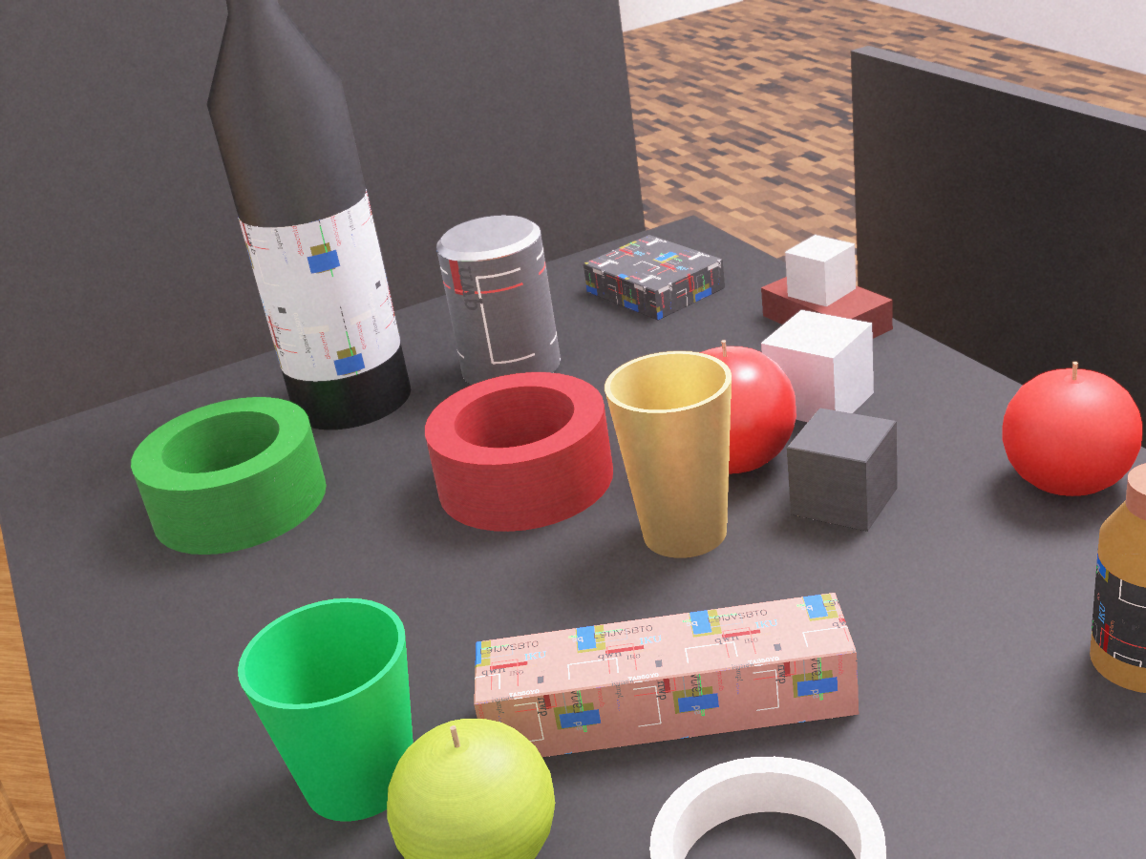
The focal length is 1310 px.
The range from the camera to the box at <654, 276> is 102 centimeters.
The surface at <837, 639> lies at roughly 61 centimeters from the camera.
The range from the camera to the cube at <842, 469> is 73 centimeters.
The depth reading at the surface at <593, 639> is 63 centimeters.
